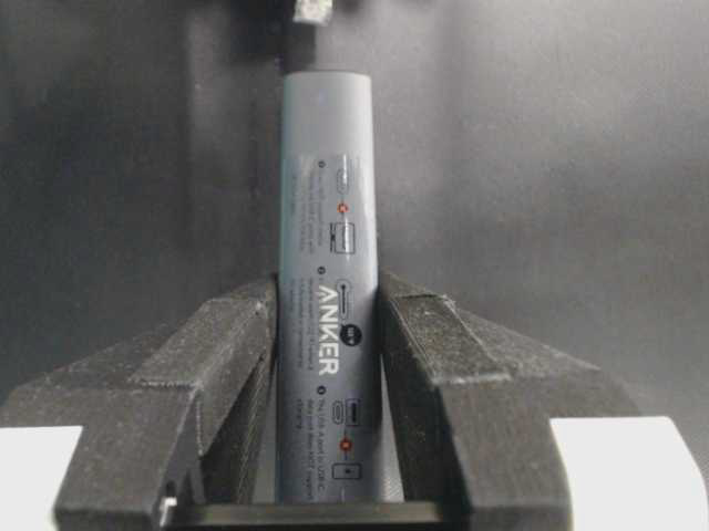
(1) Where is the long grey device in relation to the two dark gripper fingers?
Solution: The long grey device is between the two dark gripper fingers.
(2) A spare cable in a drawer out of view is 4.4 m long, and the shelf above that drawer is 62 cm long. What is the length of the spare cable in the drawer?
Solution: 4.4 m
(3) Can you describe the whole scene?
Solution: A long grey device with ANKER printed on it lies between two dark gripper fingers, over a dark grey surface. A clear label with small text and diagrams runs along the device. White parts show at the bottom left and right corners.
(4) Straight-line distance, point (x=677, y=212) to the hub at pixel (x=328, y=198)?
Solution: Around 6.1 inches.
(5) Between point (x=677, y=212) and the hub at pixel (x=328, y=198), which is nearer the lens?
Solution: Going with the hub at pixel (x=328, y=198).
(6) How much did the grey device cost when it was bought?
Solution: The photo can't tell us that.
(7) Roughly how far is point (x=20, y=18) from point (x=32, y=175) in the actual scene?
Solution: Around 2.6 inches.
